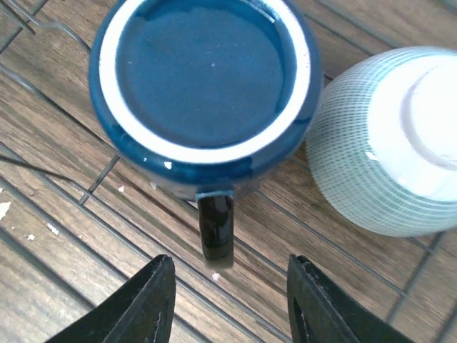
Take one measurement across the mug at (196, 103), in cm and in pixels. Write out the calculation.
Real span ≈ 7.5 cm
Edges: (93, 44), (288, 156)
Span in pixels = √((288 − 93)² + (156 − 44)²) = 225 px
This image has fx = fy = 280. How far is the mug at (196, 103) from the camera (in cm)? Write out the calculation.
Depth = focal length × real span / span in pixels = 280 × 7.5 / 225 = 9.3 cm
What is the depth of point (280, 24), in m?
0.09
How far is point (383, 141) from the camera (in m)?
0.12
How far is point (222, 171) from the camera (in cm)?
8.8
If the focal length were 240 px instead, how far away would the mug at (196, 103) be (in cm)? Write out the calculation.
Depth = focal length × real span / span in pixels = 240 × 7.5 / 225 = 8.0 cm
